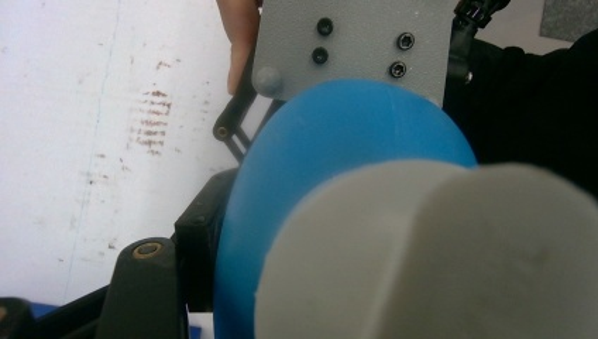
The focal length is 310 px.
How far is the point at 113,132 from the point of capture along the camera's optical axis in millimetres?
345

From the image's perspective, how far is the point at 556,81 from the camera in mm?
353

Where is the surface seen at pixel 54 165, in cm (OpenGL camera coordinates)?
(-27.7, 0.5, -34.3)

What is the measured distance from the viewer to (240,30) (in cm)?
13.1

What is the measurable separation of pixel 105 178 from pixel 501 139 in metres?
0.470

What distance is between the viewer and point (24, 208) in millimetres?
342

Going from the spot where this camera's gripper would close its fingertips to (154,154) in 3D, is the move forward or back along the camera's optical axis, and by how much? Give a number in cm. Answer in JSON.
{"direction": "forward", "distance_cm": 23.4}

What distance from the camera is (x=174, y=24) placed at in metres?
0.348

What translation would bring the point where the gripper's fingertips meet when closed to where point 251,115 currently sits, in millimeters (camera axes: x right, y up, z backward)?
(-64, 70, -237)

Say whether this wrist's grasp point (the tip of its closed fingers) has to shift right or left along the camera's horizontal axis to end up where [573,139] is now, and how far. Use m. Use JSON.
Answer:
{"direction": "right", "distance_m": 0.277}

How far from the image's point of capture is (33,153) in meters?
0.341

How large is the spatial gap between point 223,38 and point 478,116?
1.111 ft

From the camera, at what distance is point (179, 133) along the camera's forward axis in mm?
348

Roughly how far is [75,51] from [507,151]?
514 millimetres

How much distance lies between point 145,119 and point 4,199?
0.592ft

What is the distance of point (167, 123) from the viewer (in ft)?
1.140

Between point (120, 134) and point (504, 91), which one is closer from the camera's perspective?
point (120, 134)

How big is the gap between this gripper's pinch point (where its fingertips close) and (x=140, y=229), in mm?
307

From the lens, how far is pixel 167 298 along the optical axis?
6.3cm

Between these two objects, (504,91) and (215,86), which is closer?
(215,86)

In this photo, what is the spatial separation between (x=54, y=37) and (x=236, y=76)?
1.095 ft

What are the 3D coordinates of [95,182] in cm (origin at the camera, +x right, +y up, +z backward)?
(-23.1, -1.5, -34.5)

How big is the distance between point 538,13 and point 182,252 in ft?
4.648

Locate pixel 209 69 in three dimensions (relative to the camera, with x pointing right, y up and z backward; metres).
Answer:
(-0.103, 0.114, -0.350)
